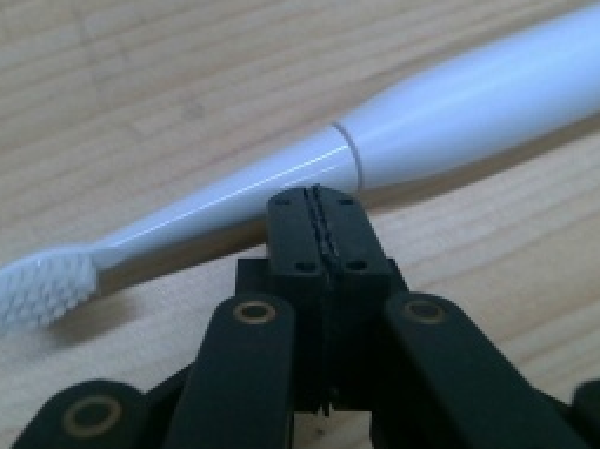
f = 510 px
Q: Check which of the spot at <344, 325> and the spot at <563, 189> is farther from the camera.
[A] the spot at <344, 325> [B] the spot at <563, 189>
A: B
Q: How far is the spot at <549, 285> from me, looking through this camera?
[A] 60.0 cm [B] 5.7 cm [C] 27.3 cm [D] 12.5 cm
A: D
Q: what is distance between the spot at <156, 95> and the spot at <549, 285>
[A] 5.0 cm [B] 10.6 cm [C] 2.4 cm
A: B
Q: What's the depth of the spot at <156, 95> in this frame?
[A] 7.2 cm [B] 12.6 cm
A: B
Q: What's the depth to the spot at <132, 233>?
[A] 6.9 cm [B] 11.1 cm [C] 18.1 cm
A: B
